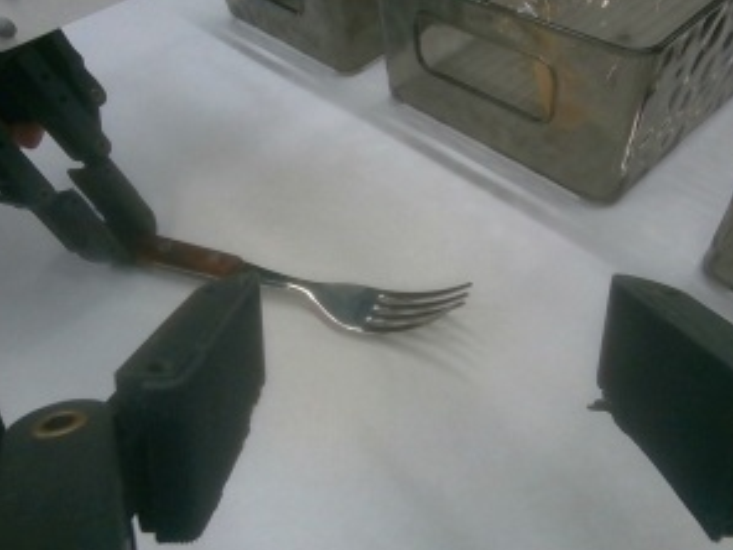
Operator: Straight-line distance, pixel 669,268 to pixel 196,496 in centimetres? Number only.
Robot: 21.1
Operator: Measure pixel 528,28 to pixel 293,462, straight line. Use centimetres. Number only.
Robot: 18.9
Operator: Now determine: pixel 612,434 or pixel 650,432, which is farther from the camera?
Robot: pixel 612,434
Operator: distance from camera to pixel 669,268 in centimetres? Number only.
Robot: 21.8
